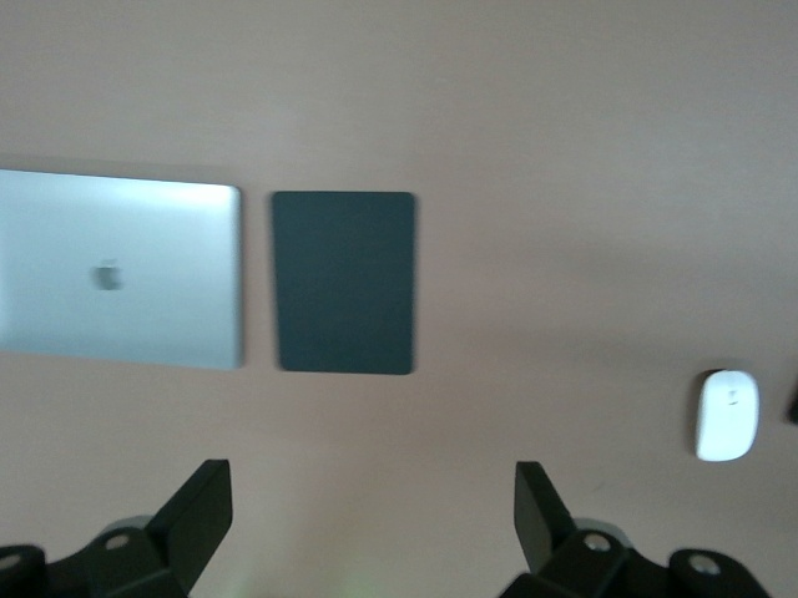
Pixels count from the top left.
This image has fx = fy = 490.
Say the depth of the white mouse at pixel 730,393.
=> Roughly 53.6 centimetres.
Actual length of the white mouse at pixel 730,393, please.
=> Roughly 10.7 centimetres.
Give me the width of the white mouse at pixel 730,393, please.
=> Roughly 6.5 centimetres.
